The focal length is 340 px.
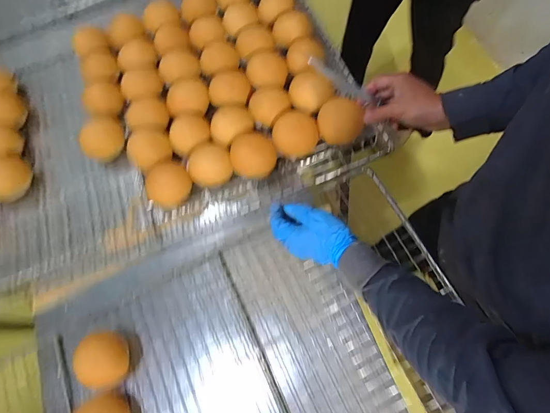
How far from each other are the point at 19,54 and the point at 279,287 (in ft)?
2.711

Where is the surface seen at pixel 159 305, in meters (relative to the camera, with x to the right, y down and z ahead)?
(-0.188, 0.164, 0.587)

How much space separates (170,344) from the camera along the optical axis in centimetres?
56.4

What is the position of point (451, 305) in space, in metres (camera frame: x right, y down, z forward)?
(0.199, 0.111, 0.367)

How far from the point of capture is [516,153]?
35.5 centimetres

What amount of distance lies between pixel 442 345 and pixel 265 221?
33.9cm

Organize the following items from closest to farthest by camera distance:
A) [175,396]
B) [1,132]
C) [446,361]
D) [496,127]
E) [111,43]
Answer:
1. [446,361]
2. [496,127]
3. [175,396]
4. [1,132]
5. [111,43]

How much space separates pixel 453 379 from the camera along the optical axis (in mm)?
312

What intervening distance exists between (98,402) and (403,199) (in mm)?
1101

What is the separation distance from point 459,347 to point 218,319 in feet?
1.175

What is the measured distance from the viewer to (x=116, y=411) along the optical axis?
0.508m

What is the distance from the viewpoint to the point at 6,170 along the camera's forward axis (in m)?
0.695

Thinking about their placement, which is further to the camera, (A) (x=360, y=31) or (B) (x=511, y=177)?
(A) (x=360, y=31)

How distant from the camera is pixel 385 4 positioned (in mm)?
1003

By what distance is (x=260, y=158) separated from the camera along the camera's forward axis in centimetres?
58.0

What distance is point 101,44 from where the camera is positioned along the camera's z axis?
0.765 meters

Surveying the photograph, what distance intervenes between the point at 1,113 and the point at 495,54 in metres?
1.577

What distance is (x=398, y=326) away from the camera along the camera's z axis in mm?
372

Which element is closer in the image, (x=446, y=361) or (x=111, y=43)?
(x=446, y=361)

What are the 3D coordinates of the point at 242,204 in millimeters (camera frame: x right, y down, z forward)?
(-55, -3, 604)

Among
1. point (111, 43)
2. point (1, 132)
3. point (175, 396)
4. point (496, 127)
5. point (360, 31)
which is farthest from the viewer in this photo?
point (360, 31)

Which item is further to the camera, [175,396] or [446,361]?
[175,396]

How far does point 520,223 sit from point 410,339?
167 mm
